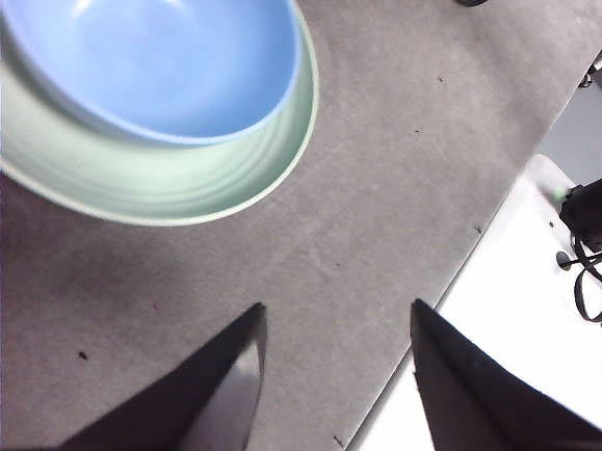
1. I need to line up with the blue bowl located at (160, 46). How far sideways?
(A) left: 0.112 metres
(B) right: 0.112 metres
(A)
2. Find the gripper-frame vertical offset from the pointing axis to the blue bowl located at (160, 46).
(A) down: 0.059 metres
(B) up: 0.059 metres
(B)
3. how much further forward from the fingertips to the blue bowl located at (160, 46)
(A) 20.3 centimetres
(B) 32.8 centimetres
(A)
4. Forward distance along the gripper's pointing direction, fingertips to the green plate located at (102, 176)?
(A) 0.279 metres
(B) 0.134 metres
(B)
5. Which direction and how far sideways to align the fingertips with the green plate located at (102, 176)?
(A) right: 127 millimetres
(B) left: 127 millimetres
(B)
